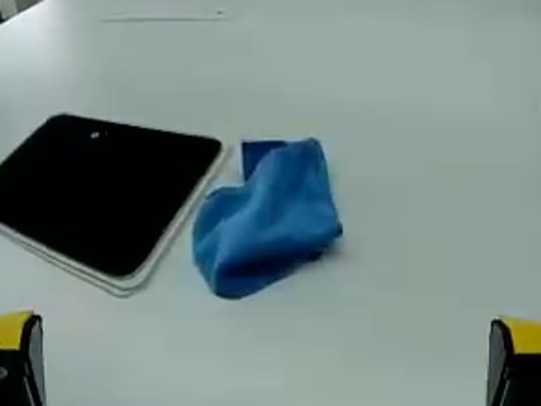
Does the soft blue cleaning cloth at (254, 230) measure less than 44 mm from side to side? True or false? False
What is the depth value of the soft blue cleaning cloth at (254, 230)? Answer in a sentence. The soft blue cleaning cloth at (254, 230) is at a depth of 239 mm.
